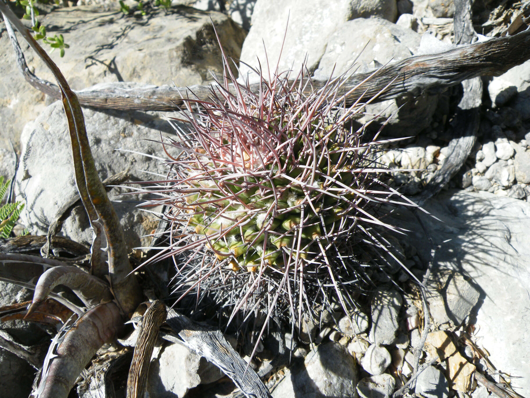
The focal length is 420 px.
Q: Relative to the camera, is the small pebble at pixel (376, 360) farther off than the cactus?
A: Yes.
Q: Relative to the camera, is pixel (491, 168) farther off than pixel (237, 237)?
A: Yes.
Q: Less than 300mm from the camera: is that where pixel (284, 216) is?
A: Yes.
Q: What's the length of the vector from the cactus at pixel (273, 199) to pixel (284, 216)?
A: 10mm.
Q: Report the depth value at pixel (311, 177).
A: 183mm.
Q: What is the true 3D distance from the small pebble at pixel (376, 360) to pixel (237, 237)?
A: 118mm.
